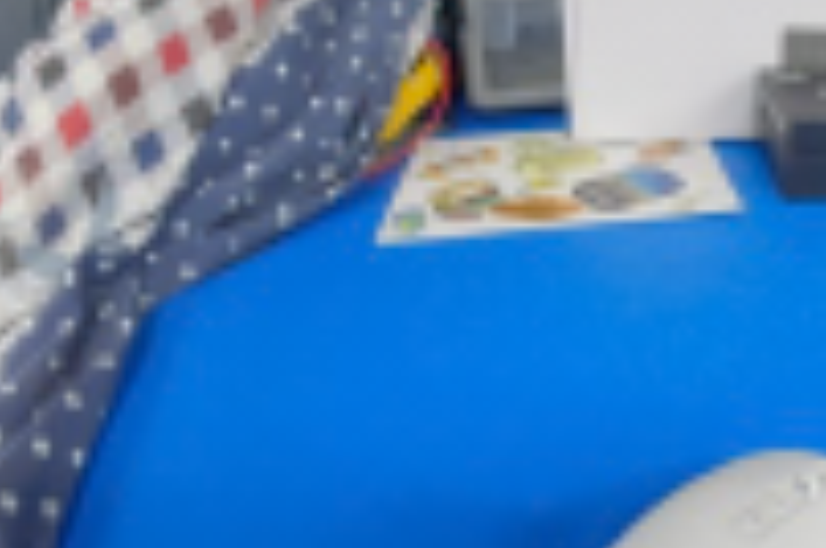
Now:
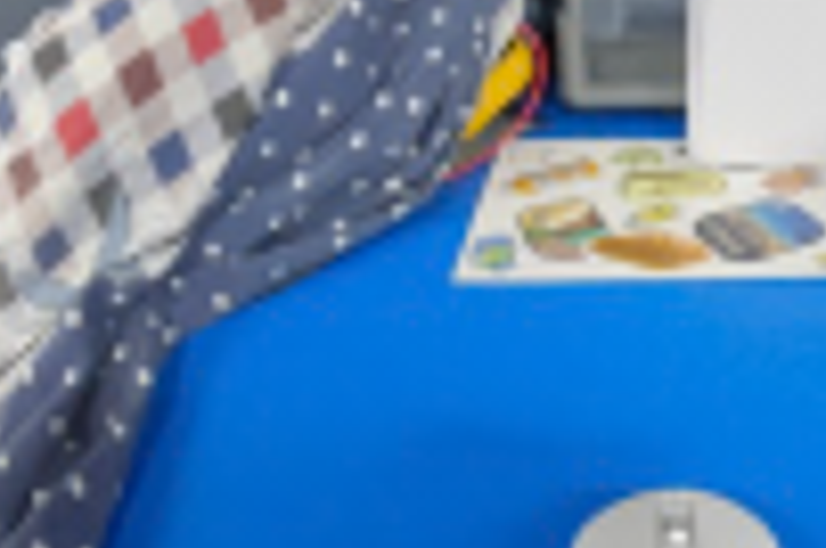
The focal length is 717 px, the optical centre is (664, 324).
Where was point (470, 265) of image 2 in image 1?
[389, 231]
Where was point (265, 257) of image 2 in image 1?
[224, 232]
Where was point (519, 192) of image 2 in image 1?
[431, 177]
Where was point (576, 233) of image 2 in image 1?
[476, 202]
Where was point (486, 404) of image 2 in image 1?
[400, 324]
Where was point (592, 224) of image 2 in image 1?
[490, 194]
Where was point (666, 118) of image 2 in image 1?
[555, 113]
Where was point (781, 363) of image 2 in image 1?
[637, 279]
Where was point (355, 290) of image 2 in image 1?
[297, 257]
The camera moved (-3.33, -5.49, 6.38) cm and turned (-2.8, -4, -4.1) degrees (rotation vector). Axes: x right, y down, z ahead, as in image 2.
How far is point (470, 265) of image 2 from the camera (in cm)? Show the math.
In image 1: (389, 231)
Lens distortion: too large to triangulate
Depth by eye ≈ 33.4 cm
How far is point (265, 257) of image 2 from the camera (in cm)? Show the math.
In image 1: (224, 232)
Lens distortion: too large to triangulate
Depth by eye ≈ 30.5 cm
